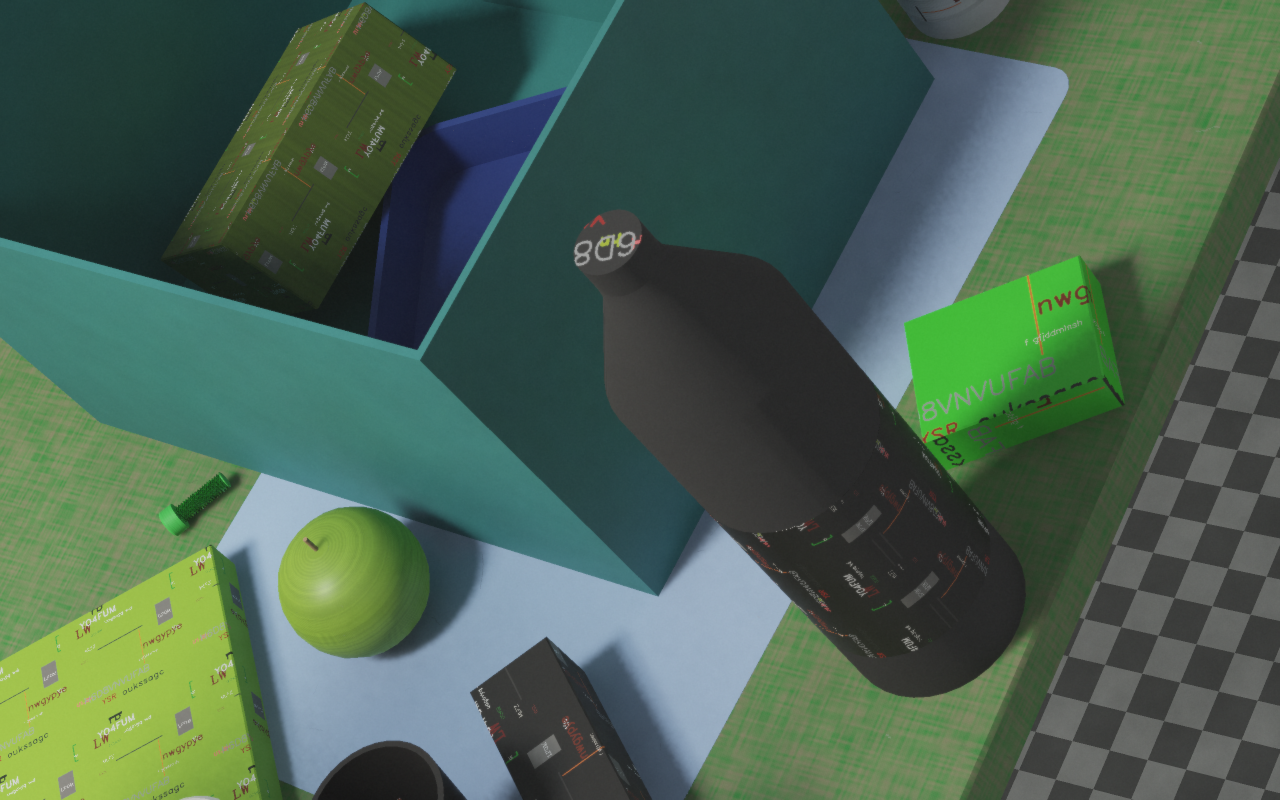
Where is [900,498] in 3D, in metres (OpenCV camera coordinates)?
(0.109, 0.041, 1.489)

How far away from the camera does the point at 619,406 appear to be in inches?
56.35

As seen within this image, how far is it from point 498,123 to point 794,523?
0.458 m

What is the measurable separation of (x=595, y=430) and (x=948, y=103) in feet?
0.887

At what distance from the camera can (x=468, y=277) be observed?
153.9 cm

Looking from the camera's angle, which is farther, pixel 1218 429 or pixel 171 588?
pixel 1218 429

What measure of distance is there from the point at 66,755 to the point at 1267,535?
3.729ft

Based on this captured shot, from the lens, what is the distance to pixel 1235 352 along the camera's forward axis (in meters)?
2.734

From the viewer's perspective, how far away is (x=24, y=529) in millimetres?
1922

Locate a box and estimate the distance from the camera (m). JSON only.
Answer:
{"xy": [1013, 363], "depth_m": 1.621}

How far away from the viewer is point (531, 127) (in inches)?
73.14

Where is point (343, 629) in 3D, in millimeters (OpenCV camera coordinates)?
(-142, 110, 1707)

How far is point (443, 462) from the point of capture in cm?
165.8

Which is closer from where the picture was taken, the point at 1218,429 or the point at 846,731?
the point at 846,731

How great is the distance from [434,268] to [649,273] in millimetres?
498

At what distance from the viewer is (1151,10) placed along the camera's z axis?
5.665 ft

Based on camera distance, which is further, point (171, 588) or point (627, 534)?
point (171, 588)

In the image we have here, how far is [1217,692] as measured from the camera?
258.8 centimetres
